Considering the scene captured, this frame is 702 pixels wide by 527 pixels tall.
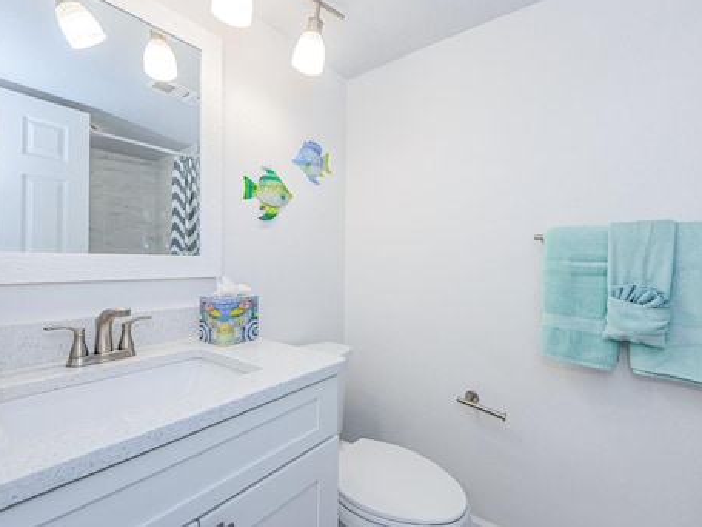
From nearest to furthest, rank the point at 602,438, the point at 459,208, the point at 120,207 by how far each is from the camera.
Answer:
the point at 120,207
the point at 602,438
the point at 459,208

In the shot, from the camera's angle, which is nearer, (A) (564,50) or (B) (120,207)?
(B) (120,207)

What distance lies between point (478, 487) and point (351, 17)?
6.50ft

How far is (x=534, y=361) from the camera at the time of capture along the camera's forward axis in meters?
1.37

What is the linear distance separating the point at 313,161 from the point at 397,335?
3.03 feet

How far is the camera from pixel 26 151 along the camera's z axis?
0.85 meters

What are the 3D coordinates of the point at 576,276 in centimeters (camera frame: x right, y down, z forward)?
(75, 4, 123)

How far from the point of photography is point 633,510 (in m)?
1.20

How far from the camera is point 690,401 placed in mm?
1118

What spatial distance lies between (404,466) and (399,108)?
152 centimetres

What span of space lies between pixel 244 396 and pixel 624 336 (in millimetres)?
1119

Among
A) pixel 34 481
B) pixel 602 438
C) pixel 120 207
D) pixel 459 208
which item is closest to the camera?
pixel 34 481

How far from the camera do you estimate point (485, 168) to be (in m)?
1.47

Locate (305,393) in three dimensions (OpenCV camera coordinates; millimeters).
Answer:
(-121, 333, 919)

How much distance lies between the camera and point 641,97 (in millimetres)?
1176

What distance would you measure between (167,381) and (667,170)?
1.66 metres

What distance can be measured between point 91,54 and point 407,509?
1.61 meters

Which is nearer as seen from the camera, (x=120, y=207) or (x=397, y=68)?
(x=120, y=207)

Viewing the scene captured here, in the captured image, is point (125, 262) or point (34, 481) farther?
point (125, 262)

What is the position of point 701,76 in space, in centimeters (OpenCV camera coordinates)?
(105, -56, 109)

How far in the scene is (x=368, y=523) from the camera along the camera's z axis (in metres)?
1.07

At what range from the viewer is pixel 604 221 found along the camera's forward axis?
124cm

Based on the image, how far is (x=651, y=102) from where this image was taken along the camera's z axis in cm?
116
